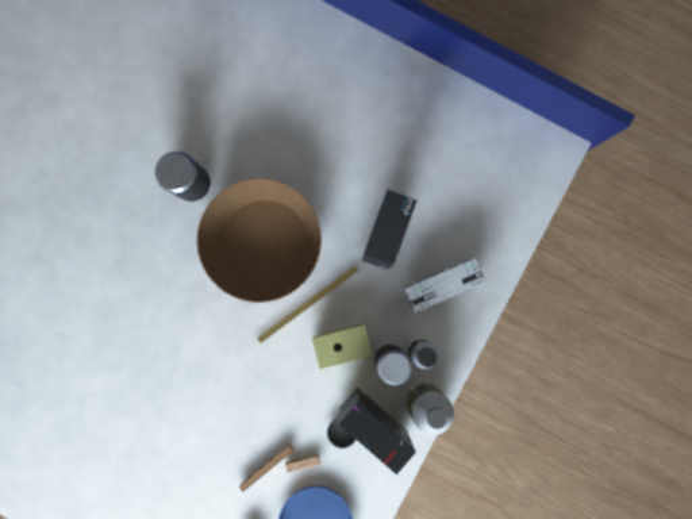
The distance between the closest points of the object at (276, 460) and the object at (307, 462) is 9 millimeters.
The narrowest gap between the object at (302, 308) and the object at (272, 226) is 43 millimeters.
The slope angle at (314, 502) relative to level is 0 deg.
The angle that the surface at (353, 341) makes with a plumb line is 90 deg.
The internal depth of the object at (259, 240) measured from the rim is 79 millimeters.
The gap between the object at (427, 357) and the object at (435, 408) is 33 millimeters.
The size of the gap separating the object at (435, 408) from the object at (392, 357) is 36 millimeters.
